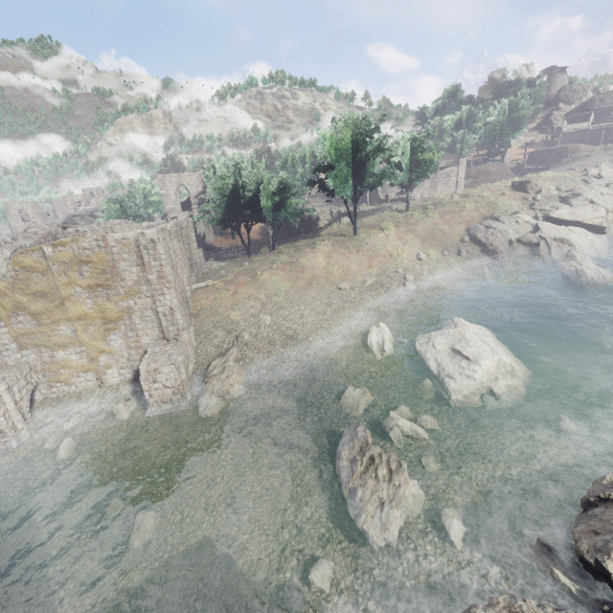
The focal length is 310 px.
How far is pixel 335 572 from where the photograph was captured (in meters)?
10.2

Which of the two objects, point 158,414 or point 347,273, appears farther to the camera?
point 347,273

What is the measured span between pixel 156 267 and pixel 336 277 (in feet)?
56.1

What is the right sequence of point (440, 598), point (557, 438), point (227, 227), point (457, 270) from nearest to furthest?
point (440, 598) < point (557, 438) < point (457, 270) < point (227, 227)

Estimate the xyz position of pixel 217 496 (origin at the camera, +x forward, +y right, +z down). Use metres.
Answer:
(13.41, -3.88, 8.32)

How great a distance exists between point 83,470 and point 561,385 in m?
26.0

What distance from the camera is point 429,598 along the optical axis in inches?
360

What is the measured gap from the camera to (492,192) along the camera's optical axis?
1599 inches

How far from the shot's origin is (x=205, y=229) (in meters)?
47.3

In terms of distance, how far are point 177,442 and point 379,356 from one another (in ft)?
43.3

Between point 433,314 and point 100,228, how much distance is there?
28880 millimetres

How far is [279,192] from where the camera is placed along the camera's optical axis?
3344 centimetres

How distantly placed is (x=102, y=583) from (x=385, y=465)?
11.2 meters

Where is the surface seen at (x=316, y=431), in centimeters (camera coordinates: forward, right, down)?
(1577, 52, 643)

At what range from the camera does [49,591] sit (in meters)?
11.2

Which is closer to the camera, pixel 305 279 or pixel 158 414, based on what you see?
pixel 158 414

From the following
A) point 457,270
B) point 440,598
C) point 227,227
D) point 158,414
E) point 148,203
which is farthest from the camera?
point 148,203

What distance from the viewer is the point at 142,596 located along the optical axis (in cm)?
1058

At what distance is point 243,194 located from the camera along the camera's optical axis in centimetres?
3219

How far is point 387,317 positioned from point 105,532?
21.2 metres

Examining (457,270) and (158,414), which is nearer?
(158,414)

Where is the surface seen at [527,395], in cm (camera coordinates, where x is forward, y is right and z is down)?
(1666, 1200, 481)

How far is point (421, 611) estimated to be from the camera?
349 inches
